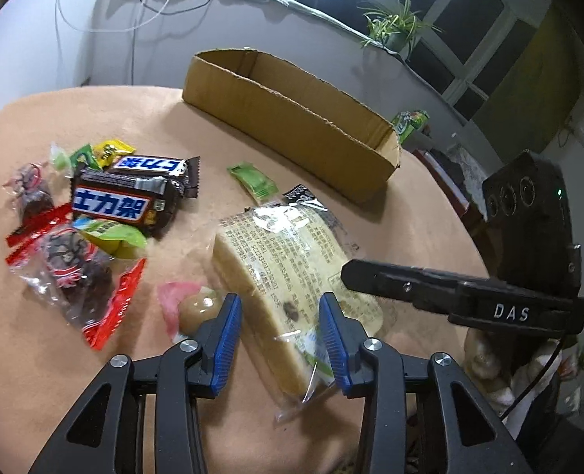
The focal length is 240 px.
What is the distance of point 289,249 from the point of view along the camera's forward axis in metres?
0.130

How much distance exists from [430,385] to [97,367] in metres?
0.149

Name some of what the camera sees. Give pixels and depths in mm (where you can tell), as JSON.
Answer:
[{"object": "pink wrapper", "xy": [194, 306], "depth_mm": 110}, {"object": "potted plant", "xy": [396, 21]}, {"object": "tan-covered round table", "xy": [89, 369]}]

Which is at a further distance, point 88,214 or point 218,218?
point 218,218

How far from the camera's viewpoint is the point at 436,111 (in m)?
0.844

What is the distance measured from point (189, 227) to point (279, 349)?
10.1cm

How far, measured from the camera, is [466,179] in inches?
39.92

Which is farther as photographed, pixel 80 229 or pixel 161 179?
pixel 161 179

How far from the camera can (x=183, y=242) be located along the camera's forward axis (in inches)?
5.77

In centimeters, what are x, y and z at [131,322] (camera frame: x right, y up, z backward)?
(-8.7, -4.7, -10.4)

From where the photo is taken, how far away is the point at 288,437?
10.3 centimetres

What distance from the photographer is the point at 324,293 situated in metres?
0.114

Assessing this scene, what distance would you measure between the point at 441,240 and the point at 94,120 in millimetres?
477

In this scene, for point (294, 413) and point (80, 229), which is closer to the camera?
point (80, 229)

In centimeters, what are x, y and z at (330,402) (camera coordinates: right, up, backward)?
(2.6, -10.6, -12.6)

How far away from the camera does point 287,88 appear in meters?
0.334

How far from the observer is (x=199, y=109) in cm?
23.8

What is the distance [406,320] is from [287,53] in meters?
0.723
